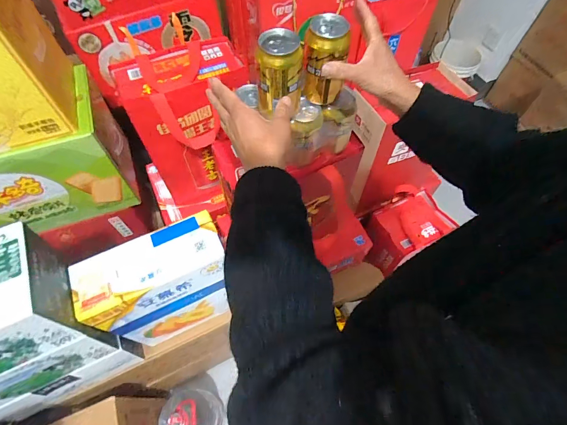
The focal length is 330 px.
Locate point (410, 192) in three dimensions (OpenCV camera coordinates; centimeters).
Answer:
(44.5, -6.9, 113.9)

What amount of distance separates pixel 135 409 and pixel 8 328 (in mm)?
545

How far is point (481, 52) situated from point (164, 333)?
2.15 m

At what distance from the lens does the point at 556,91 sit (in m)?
1.36

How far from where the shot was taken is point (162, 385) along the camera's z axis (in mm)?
1091

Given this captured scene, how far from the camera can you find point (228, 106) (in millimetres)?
381

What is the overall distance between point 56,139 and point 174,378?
0.84m

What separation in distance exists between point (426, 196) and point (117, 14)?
1089 mm

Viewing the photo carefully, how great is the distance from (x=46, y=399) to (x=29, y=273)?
1.385 ft

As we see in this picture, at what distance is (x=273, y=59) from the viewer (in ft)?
1.36

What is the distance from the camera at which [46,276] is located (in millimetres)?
515

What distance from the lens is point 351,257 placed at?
0.99 meters

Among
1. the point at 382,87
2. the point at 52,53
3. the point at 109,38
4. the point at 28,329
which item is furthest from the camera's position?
the point at 109,38

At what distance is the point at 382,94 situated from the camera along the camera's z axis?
42.4 cm

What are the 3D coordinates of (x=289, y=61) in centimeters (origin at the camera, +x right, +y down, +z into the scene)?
(0.8, -19.5, 42.1)

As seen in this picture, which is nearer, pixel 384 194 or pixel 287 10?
pixel 287 10

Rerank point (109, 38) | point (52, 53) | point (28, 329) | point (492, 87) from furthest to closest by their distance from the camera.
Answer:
point (492, 87), point (109, 38), point (52, 53), point (28, 329)

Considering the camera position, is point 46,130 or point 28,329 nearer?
point 28,329

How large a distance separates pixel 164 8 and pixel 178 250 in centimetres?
72.2

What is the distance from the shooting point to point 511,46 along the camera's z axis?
5.908ft

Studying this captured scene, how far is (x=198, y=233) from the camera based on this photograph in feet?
2.01

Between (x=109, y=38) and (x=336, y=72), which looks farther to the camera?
(x=109, y=38)

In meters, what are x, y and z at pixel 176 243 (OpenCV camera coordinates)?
(-0.200, 0.058, 0.607)
